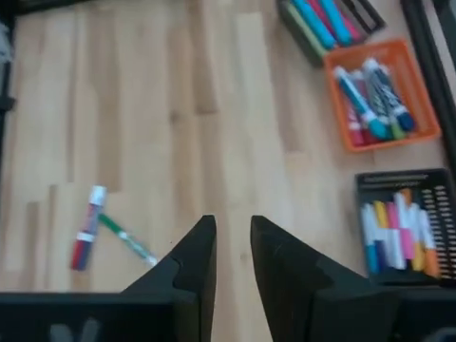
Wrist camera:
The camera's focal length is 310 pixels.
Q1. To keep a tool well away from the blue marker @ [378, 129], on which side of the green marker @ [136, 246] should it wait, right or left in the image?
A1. left

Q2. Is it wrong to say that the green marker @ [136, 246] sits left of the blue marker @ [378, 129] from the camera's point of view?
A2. no

